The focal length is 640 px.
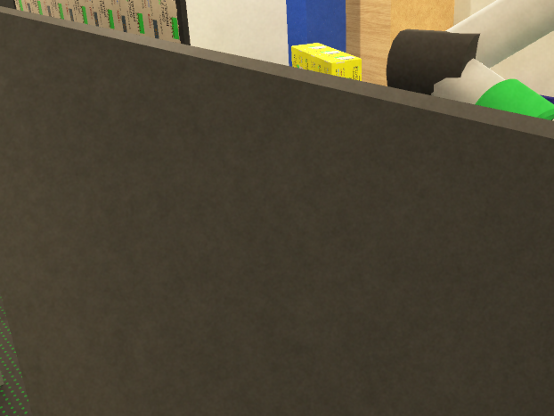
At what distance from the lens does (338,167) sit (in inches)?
13.59

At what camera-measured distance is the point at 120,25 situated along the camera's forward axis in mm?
845

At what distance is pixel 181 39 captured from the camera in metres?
0.75

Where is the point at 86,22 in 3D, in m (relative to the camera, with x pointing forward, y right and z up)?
(0.913, -0.273, 0.266)

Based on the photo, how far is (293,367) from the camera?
1.465 feet

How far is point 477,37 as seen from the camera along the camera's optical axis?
560 millimetres

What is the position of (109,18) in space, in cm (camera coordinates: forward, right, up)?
(85.9, -22.6, 25.6)

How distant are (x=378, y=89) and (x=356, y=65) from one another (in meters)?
0.88

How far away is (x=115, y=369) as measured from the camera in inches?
30.91

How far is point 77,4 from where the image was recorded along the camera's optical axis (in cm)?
91.7

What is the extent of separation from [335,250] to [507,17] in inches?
12.45

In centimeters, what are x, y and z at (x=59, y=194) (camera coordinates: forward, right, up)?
(75.3, -25.7, 1.6)

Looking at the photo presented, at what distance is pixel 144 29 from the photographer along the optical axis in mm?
804

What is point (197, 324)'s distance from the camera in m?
0.55

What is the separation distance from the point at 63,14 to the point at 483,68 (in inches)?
26.29

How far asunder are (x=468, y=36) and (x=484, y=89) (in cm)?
5.6
